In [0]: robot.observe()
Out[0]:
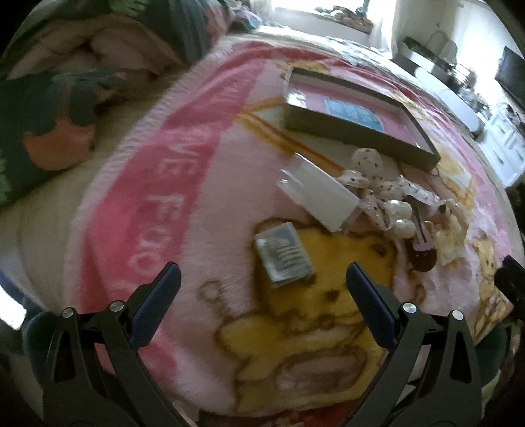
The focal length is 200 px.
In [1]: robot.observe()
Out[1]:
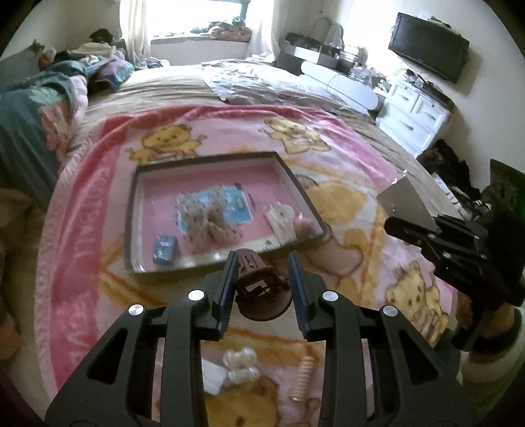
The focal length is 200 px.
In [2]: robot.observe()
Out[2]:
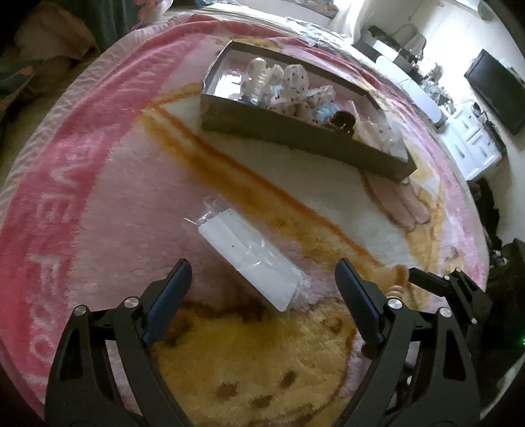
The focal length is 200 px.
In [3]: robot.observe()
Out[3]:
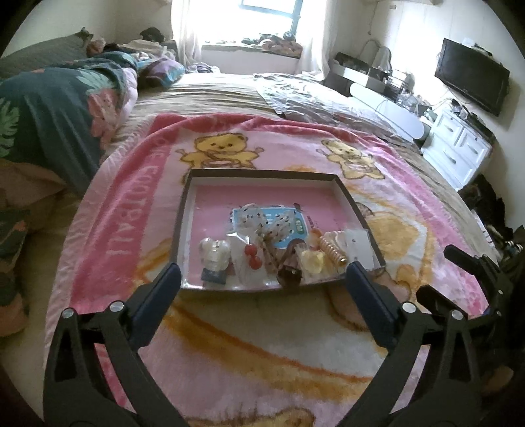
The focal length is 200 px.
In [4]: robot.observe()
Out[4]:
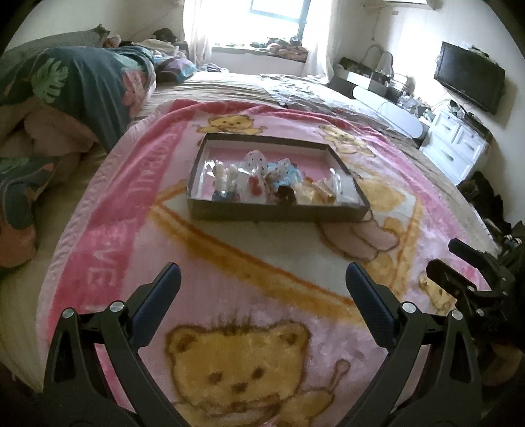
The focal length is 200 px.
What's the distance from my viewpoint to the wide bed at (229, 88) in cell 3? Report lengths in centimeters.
94.5 cm
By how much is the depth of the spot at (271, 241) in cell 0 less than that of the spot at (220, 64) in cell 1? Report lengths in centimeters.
105.1 cm
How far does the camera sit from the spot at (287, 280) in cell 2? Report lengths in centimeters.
11.6 cm
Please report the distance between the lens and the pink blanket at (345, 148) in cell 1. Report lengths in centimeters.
59.9 cm
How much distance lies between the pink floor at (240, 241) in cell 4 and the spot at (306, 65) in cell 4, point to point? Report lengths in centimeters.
296.6 cm
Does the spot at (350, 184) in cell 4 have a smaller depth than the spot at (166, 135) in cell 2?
no
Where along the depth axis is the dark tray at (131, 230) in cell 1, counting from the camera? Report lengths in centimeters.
26.2 cm
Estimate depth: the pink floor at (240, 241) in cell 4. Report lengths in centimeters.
27.5 cm
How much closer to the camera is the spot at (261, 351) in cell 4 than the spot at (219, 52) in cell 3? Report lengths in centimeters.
177.7 cm
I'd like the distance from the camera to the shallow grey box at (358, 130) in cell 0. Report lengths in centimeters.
25.7 cm
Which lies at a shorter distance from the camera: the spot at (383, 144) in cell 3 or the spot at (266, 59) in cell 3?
the spot at (383, 144) in cell 3
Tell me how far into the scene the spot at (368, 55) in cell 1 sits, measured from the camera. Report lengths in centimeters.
149.8 cm
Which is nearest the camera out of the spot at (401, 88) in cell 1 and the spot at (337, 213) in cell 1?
the spot at (337, 213) in cell 1
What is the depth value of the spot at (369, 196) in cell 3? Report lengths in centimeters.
43.8 cm
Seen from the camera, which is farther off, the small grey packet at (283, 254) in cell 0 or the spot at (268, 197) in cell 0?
the spot at (268, 197) in cell 0
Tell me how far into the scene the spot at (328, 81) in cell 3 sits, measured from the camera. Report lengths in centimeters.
226.4 cm
